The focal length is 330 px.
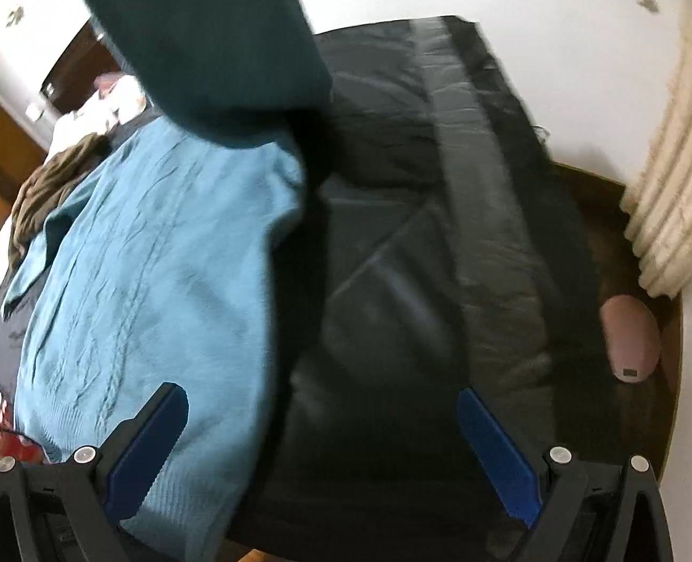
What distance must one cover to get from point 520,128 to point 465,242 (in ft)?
0.410

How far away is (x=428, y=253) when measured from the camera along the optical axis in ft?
0.601

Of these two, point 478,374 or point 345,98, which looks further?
point 345,98

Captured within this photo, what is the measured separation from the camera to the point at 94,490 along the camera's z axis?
0.043 m

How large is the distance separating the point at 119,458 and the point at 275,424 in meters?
0.103

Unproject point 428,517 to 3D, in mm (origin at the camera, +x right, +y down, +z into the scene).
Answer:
(38, 100, 110)

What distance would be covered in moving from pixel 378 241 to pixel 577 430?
0.154 meters

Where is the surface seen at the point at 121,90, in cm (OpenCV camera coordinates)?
(-98.6, -87.8, 103.0)

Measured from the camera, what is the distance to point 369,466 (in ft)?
0.435

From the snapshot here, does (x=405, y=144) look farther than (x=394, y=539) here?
Yes

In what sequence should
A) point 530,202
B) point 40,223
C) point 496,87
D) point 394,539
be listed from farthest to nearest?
1. point 40,223
2. point 496,87
3. point 530,202
4. point 394,539

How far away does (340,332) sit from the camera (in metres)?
0.174

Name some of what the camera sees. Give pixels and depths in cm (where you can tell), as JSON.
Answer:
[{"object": "dark bed", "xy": [422, 262], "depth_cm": 18.1}, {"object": "blue sweater", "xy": [146, 289]}, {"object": "raised sleeve", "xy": [209, 24]}]

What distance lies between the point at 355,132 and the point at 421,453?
242 mm

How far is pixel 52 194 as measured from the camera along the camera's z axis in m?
0.437

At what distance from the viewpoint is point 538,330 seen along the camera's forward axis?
14.3 cm

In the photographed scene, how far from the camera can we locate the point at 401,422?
0.140 meters

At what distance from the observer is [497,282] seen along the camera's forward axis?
163 mm
